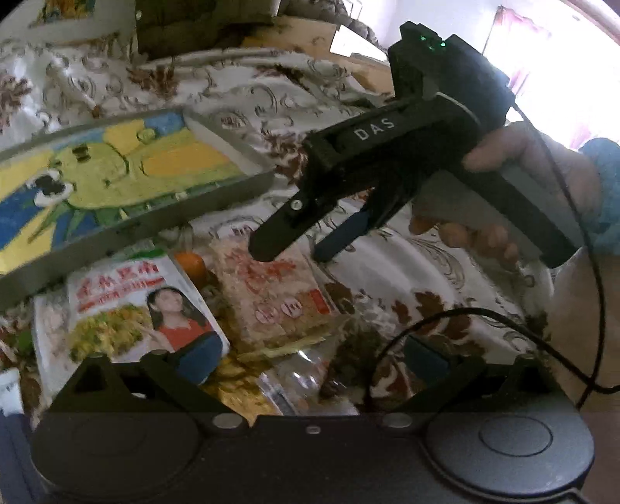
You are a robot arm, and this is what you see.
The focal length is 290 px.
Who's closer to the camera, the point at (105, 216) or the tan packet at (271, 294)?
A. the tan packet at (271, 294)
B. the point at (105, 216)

A.

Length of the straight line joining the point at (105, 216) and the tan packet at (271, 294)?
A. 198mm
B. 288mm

A.

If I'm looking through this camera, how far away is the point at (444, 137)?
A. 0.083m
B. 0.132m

B.

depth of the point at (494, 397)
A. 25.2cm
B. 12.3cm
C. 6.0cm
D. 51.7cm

C.

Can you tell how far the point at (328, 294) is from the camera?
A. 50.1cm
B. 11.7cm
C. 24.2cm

C.

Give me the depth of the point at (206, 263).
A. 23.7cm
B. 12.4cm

A.

